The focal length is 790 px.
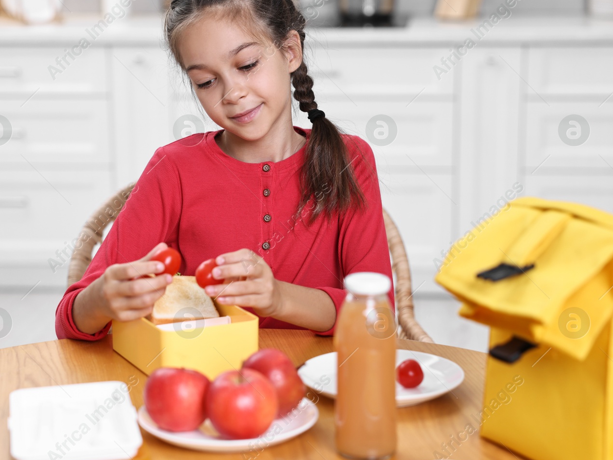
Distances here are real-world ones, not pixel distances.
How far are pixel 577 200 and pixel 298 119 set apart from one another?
100 centimetres

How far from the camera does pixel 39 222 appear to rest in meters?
2.83

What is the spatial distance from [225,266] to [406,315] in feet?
1.58

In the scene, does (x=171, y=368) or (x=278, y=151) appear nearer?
(x=171, y=368)

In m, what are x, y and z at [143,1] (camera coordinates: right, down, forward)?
(-0.67, -0.94, 3.24)

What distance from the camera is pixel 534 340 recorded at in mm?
646

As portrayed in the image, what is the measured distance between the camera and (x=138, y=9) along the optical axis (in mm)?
3251

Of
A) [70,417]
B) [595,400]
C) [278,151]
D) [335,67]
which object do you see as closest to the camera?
[595,400]

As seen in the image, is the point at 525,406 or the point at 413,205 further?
the point at 413,205

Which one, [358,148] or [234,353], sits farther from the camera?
[358,148]

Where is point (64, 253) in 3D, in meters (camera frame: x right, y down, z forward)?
(-0.88, 0.09, 2.84)

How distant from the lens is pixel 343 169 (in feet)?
4.34

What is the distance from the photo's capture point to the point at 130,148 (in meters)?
2.77

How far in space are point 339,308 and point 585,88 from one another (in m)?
1.82

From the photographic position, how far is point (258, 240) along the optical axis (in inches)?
52.3

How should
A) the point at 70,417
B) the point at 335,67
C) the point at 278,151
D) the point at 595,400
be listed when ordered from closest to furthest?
the point at 595,400 → the point at 70,417 → the point at 278,151 → the point at 335,67

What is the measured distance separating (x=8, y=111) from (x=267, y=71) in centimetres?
179

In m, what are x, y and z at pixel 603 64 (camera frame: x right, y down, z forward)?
(0.98, -0.55, 2.64)

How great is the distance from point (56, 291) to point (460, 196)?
1.54m

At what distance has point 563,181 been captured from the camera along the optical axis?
2.73m

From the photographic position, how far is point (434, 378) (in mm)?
901

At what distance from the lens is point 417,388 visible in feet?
2.87

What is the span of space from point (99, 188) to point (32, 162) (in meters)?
0.25
